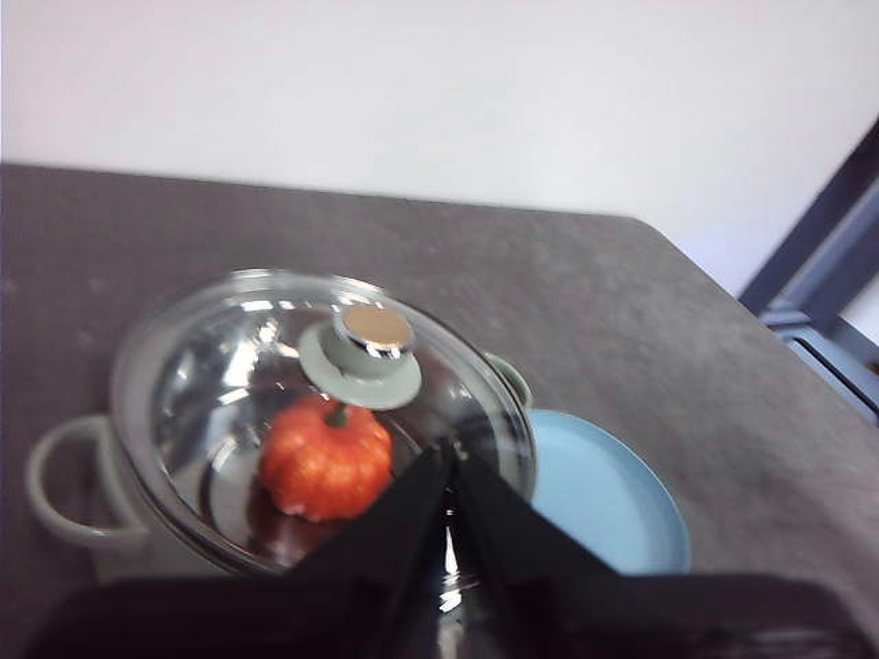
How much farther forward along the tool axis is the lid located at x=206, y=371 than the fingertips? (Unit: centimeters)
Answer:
23 cm ahead.
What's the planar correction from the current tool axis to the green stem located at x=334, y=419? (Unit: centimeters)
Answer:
In the end effector's frame, pointing the fingers straight at the green stem located at x=334, y=419 calls for a shift of 7 cm to the left and 11 cm down.
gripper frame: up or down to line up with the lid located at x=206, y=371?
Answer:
In the gripper's frame, pointing straight at the lid located at x=206, y=371 requires the gripper to move down.
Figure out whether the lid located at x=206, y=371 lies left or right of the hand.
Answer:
That's left.
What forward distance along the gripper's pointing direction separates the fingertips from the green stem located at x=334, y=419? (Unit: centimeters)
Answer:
Estimated 22 cm.
